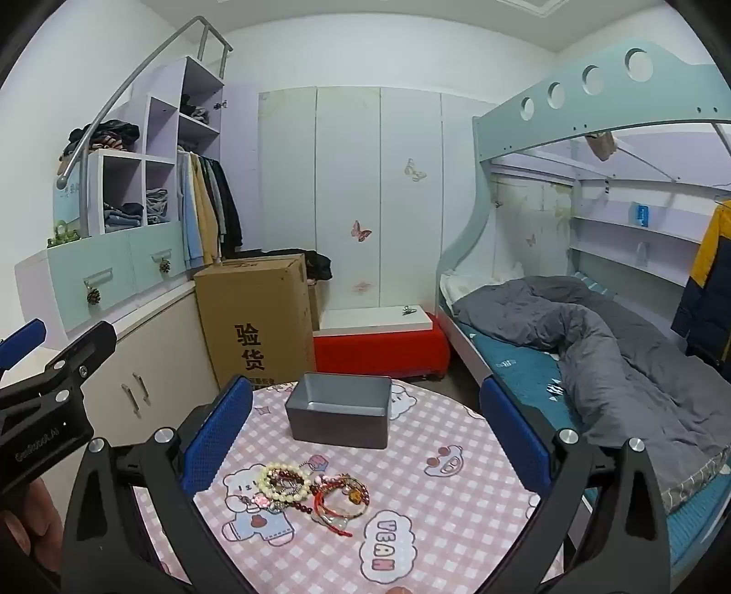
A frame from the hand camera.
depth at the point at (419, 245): 1.740 m
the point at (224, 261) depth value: 1.296 m
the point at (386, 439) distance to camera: 0.357 m
